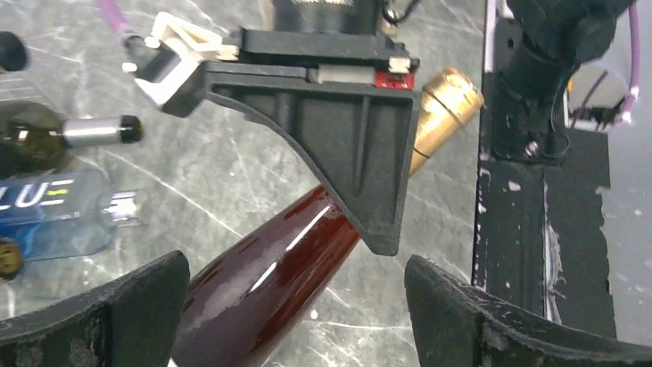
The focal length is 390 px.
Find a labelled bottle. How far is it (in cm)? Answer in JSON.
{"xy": [58, 212], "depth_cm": 32.3}
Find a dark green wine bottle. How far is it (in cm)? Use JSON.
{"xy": [21, 120], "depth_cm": 37.8}
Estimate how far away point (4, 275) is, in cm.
23.0
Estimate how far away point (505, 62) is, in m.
0.426
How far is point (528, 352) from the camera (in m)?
0.066
